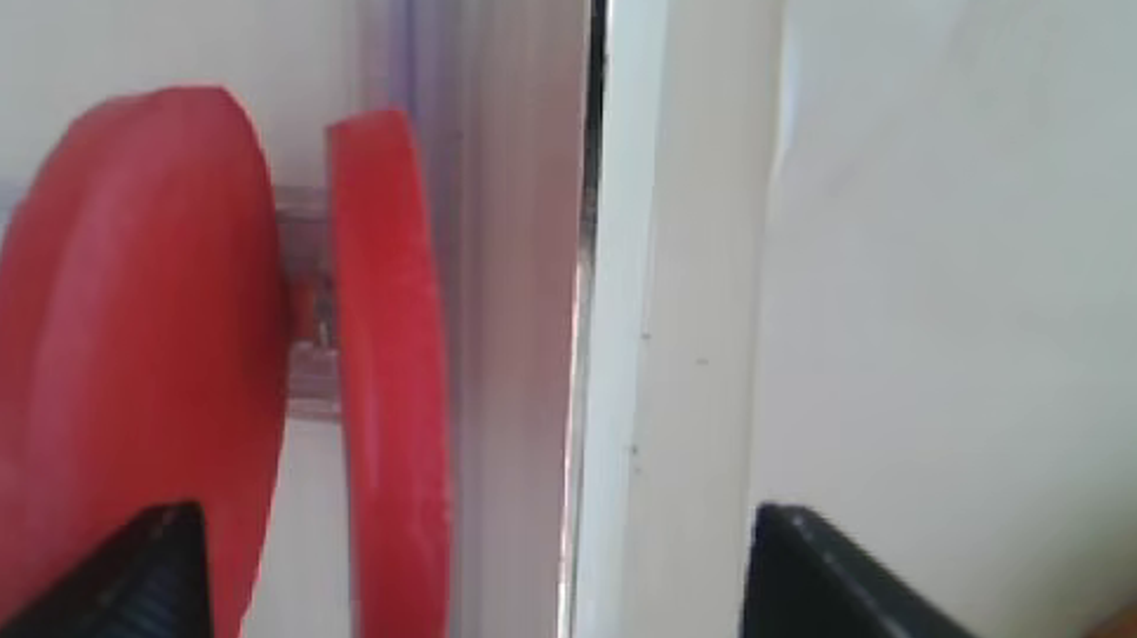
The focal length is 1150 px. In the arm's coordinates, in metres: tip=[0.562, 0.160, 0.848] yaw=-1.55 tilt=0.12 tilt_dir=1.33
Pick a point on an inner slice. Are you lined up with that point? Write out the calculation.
Inner slice: at (389, 460)
Where the gripper would land: (476, 553)
Offset right in the picture ≈ -0.007 m
Offset up in the picture ≈ 0.018 m
Picture right, in the arm's axes = (cos(yaw), sin(yaw)) = (cos(-1.55), sin(-1.55)) = (0.021, -1.000)
Picture up, in the arm's axes = (-sin(yaw), cos(yaw)) = (1.000, 0.021)
Move = offset right × picture right + offset up × picture up = -0.007 × (0.021, -1.000) + 0.018 × (1.000, 0.021) = (0.018, 0.007) m
Goal = tip + move = (0.562, 0.160) + (0.018, 0.007) = (0.580, 0.167) m
Length of the move = √(0.018² + 0.007²) = 0.019 m
Lined up (within 0.02 m)? 0.019 < 0.02, so yes
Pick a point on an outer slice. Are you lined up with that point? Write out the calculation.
Outer slice: at (116, 389)
Where the gripper would land: (476, 553)
Offset right in the picture ≈ -0.036 m
Offset up in the picture ≈ 0.019 m
Picture right, in the arm's axes = (cos(yaw), sin(yaw)) = (cos(-1.55), sin(-1.55)) = (0.021, -1.000)
Picture up, in the arm's axes = (-sin(yaw), cos(yaw)) = (1.000, 0.021)
Move = offset right × picture right + offset up × picture up = -0.036 × (0.021, -1.000) + 0.019 × (1.000, 0.021) = (0.018, 0.036) m
Goal = tip + move = (0.562, 0.160) + (0.018, 0.036) = (0.580, 0.196) m
Length of the move = √(0.018² + 0.036²) = 0.040 m
Lined up (within 0.02 m)? 0.040 ≥ 0.02, so no
